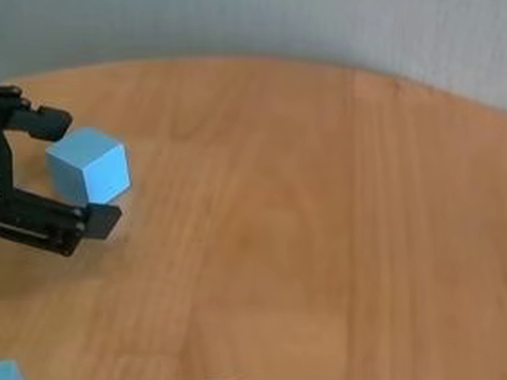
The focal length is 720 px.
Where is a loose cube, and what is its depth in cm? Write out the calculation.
Location: (87, 165)
Edges: (50, 171), (127, 161)
Apparent size = √((127 - 50)² + (171 - 161)²) = 78 px
Real size ≈ 4.1 cm
Distance from the camera = focal length × real size / apparent size = 720 × 4.1 / 78 = 37.8 cm
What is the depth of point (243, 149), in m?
0.446
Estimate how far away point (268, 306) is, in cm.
35.0
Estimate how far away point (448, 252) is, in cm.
38.7
